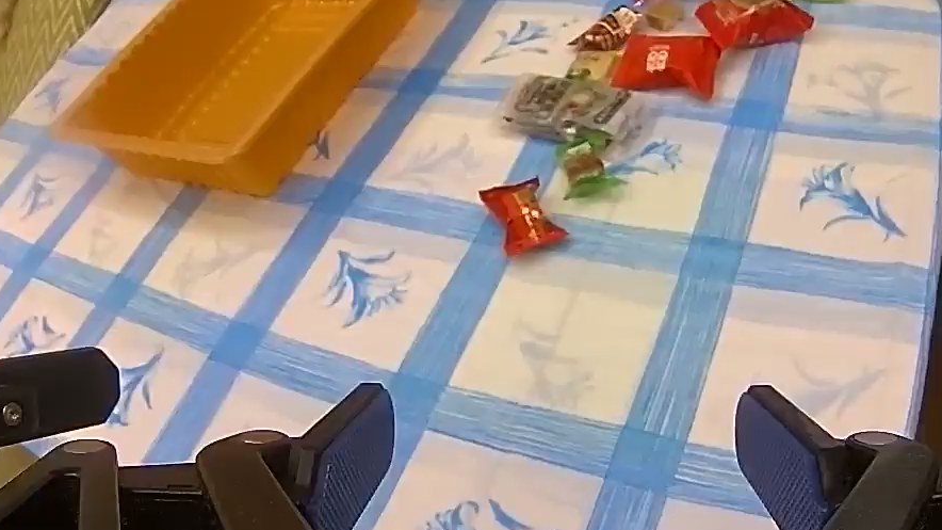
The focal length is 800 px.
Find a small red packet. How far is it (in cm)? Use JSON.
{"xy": [652, 60], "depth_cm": 47.0}
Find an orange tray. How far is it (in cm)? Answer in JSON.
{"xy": [221, 94], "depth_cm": 58.3}
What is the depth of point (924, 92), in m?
0.436
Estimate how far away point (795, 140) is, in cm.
43.1
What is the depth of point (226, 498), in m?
0.077
